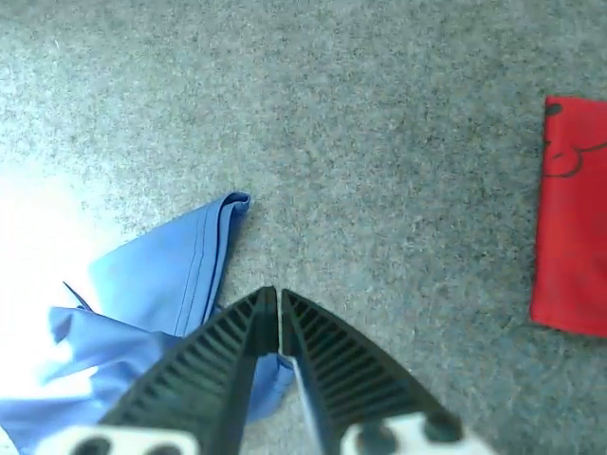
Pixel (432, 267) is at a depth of 11.5 in.
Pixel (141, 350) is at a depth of 10.5 in.
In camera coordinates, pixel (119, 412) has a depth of 3.3 in.
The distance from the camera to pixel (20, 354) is 12.9 in.
